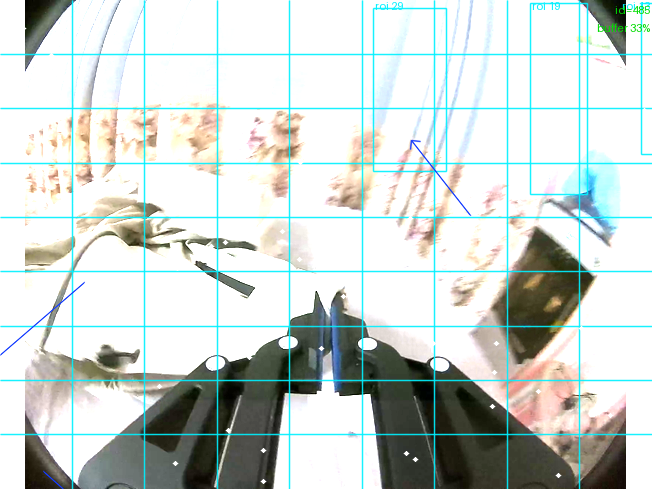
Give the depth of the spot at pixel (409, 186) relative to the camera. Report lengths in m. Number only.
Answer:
0.693
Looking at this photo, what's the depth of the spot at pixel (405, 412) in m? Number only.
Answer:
0.046
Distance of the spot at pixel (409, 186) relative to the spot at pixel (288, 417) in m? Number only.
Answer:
0.694
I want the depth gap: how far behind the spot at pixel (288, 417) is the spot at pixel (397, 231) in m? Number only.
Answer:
0.440
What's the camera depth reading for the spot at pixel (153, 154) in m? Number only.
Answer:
0.601
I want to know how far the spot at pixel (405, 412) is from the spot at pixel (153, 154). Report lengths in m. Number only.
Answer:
0.900
